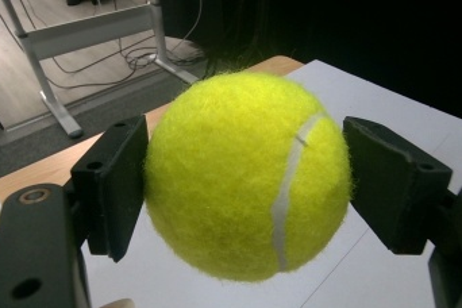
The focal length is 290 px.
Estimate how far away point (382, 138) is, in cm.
9.0
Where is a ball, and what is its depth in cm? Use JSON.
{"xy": [246, 176], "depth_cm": 8.2}
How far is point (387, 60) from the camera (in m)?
1.129
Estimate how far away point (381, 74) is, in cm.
117.5
